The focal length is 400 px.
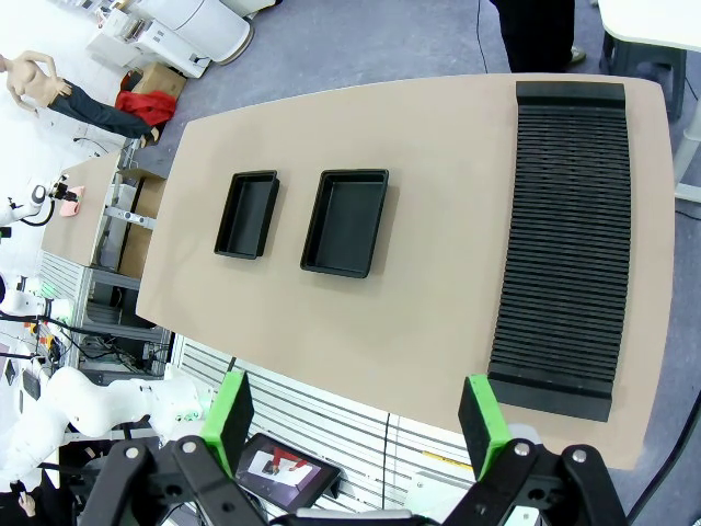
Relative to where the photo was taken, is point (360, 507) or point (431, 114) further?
point (360, 507)

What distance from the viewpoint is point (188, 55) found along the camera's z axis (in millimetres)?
2535

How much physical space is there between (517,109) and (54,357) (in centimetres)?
218.2

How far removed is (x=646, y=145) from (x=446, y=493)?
0.678 metres

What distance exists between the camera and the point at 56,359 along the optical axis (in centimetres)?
158.4

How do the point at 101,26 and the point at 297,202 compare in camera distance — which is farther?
the point at 101,26

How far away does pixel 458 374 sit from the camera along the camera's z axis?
549mm

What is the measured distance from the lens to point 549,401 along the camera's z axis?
0.433m

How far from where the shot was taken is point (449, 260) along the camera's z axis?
59.0 centimetres

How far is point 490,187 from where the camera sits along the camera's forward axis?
57.5 centimetres

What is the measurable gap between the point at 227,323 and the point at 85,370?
145.8 cm

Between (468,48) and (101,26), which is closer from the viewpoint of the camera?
(468,48)

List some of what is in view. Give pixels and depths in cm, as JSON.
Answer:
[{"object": "long black slotted rack", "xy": [564, 235], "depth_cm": 48.5}]

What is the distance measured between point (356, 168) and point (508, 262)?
33.7cm

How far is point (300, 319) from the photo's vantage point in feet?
2.334

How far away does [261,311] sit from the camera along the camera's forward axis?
76.5 centimetres

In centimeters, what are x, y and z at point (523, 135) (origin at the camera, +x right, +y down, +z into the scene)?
(26.7, -21.4, 53.8)

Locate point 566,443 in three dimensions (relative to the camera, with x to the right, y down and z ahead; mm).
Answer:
(298, 232, 446)
